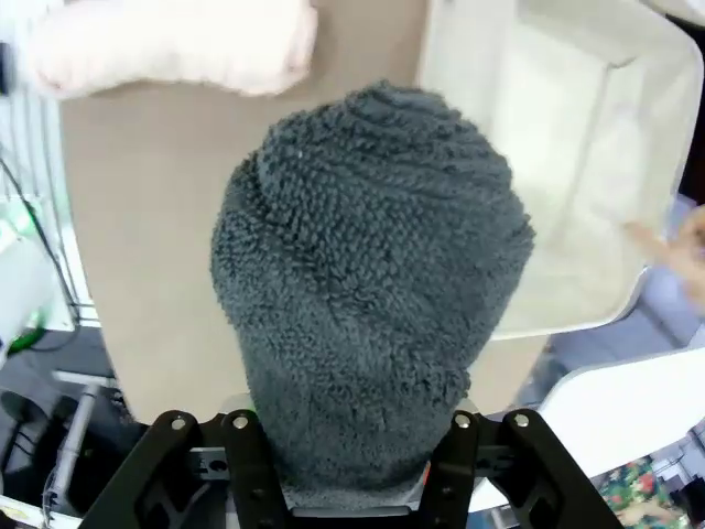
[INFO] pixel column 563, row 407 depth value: 69.8 centimeters
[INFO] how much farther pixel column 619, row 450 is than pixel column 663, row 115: 66.2 centimeters
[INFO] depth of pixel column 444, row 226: 7.6 centimeters
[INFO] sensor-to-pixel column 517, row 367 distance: 54.9 centimeters
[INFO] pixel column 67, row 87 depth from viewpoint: 21.2 centimeters
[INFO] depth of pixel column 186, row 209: 34.3 centimeters
